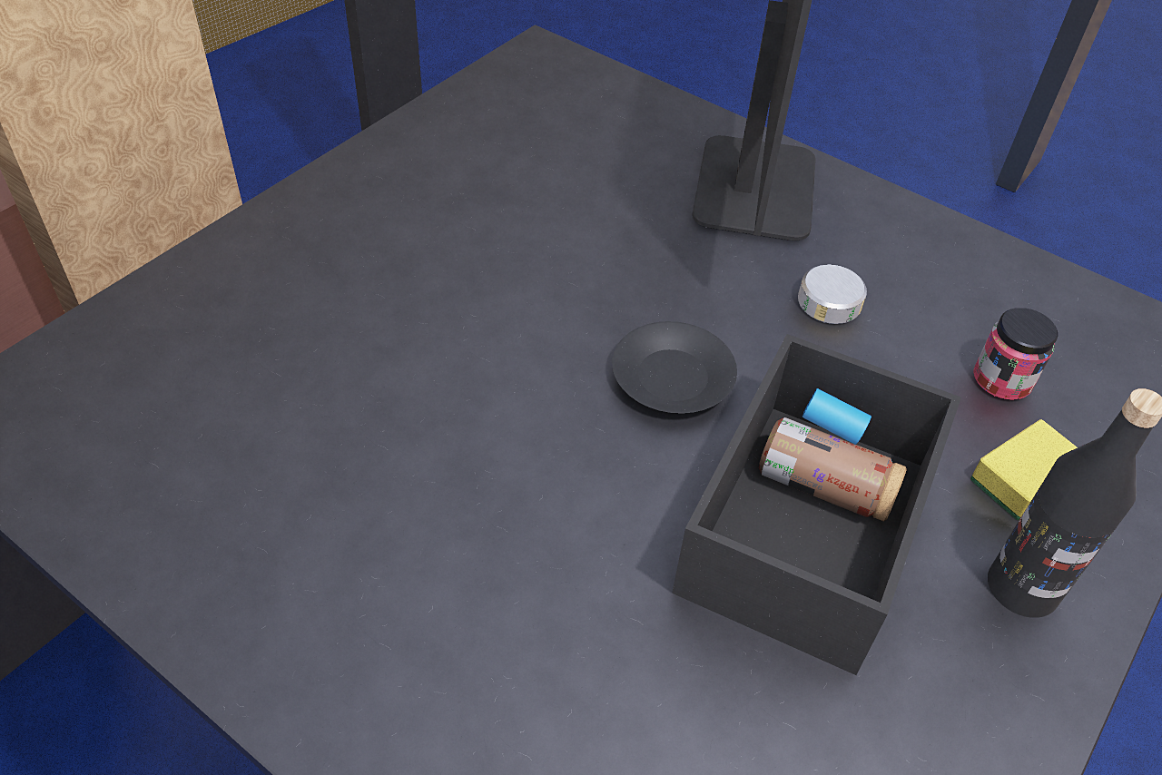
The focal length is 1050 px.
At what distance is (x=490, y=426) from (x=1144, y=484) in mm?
766

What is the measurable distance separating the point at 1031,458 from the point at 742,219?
52.7 cm

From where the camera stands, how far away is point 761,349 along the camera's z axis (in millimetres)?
1346

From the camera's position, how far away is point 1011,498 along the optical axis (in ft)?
3.858

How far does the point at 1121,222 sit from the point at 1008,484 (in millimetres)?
1876

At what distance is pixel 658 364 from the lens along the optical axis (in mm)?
1316

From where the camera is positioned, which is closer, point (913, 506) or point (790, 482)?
point (913, 506)

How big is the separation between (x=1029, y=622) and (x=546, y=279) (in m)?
0.719

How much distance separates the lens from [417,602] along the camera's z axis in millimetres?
1083

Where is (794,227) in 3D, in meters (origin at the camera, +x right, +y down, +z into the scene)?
(0.304, -0.228, 1.497)

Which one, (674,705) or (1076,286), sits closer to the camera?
(674,705)

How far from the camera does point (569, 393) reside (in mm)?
1283

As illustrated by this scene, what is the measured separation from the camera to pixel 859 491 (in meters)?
1.132

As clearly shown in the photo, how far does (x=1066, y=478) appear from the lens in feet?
3.201

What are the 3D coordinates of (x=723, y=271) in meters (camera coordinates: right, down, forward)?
(0.196, -0.158, 1.443)

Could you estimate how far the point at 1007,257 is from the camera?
1.489 metres

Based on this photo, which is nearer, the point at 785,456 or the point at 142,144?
the point at 785,456
